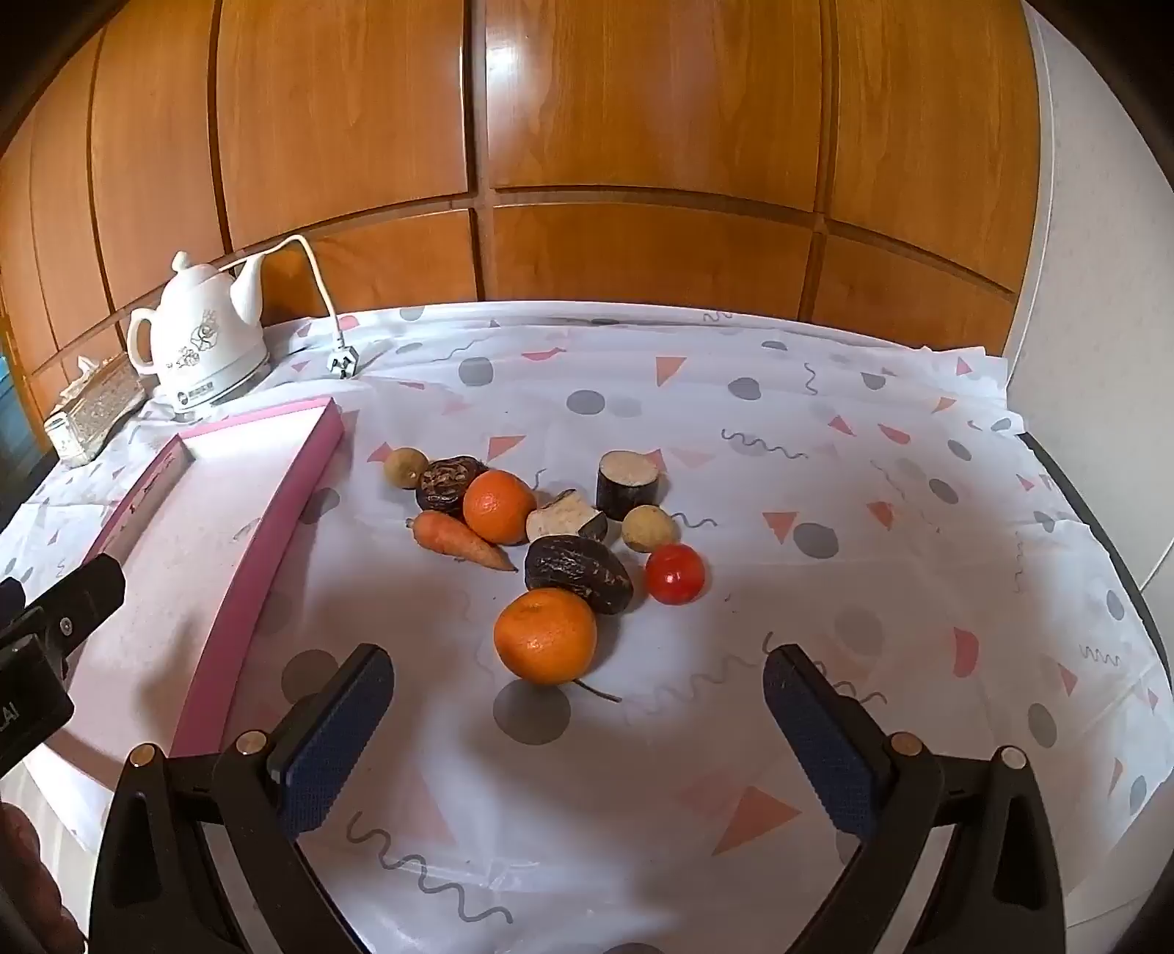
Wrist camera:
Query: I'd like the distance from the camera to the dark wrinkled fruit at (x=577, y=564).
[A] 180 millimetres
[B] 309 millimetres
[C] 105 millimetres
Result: A
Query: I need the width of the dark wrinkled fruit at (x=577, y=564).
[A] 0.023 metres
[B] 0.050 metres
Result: A
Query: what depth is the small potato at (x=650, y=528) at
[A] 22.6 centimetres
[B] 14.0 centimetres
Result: A
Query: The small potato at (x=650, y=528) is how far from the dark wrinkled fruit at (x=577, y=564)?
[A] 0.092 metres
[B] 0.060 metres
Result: B
